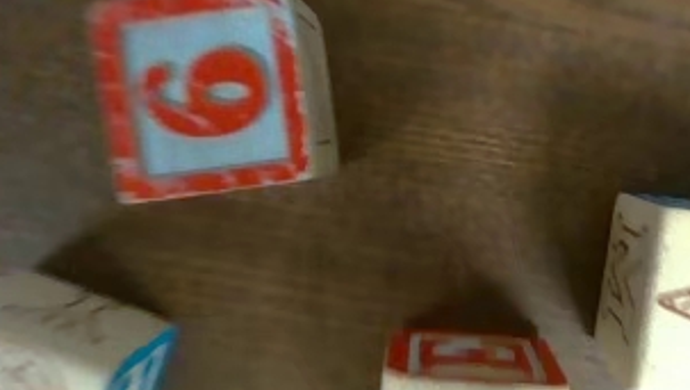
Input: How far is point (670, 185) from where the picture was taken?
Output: Maybe 13.5 cm.
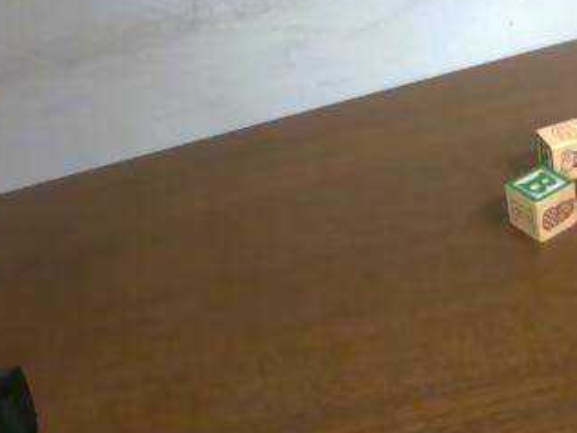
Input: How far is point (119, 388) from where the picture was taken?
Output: Maybe 37.5 cm.
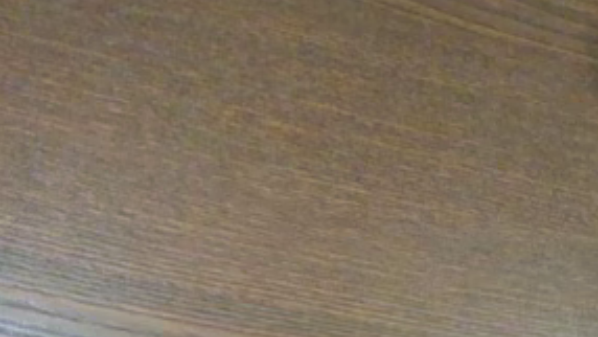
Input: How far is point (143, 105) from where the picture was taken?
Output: Maybe 28.6 cm.
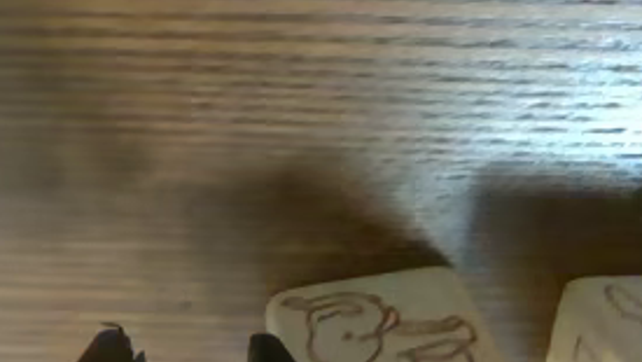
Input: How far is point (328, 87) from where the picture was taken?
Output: Maybe 10.5 cm.
